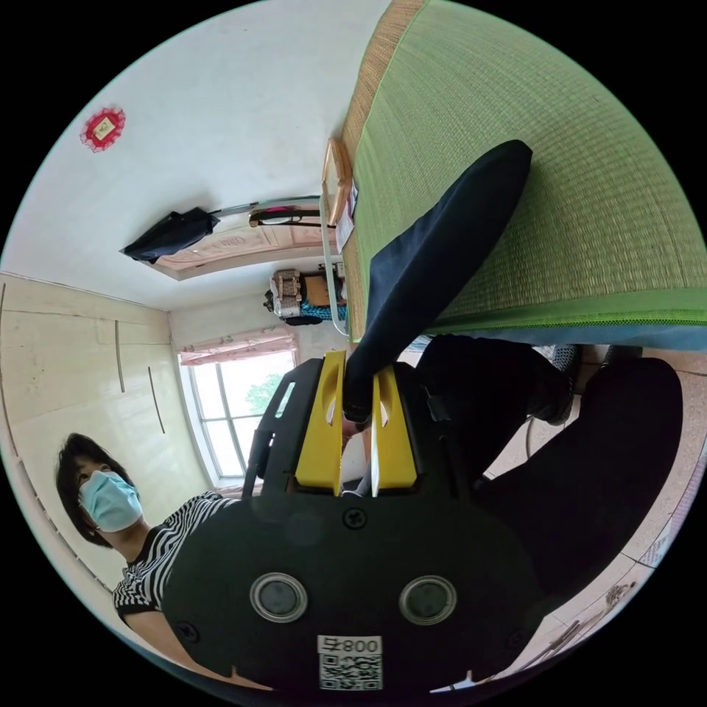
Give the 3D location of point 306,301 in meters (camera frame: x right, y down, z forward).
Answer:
(-0.969, -1.125, 3.803)

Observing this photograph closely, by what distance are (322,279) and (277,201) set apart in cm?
211.2

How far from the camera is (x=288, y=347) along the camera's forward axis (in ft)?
15.652

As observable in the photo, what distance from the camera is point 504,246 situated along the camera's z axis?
271mm

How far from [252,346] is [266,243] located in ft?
8.901

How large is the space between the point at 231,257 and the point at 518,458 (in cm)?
443.6

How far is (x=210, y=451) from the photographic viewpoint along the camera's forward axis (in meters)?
5.047

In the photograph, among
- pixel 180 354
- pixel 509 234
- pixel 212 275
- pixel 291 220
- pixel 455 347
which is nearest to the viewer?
pixel 509 234

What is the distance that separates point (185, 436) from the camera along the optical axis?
170.82 inches

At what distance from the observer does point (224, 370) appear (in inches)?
190.90

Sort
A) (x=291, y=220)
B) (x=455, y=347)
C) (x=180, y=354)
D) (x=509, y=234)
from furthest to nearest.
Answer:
(x=180, y=354) → (x=291, y=220) → (x=455, y=347) → (x=509, y=234)

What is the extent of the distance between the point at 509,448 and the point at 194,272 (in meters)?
4.856

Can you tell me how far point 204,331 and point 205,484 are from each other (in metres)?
4.510

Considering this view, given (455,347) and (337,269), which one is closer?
(455,347)

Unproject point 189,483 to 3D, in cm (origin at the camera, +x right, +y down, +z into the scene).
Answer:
(-458.4, 335.8, 393.1)

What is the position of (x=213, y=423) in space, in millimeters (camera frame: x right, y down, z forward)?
(-4180, 1824, 5031)

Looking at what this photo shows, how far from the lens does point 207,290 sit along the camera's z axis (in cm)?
360.5

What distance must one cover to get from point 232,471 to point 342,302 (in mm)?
6157

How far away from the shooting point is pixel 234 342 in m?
4.494

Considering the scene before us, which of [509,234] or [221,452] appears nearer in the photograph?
[509,234]

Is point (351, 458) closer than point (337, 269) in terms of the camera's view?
No

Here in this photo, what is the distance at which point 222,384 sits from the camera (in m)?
4.893

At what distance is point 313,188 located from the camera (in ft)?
5.254
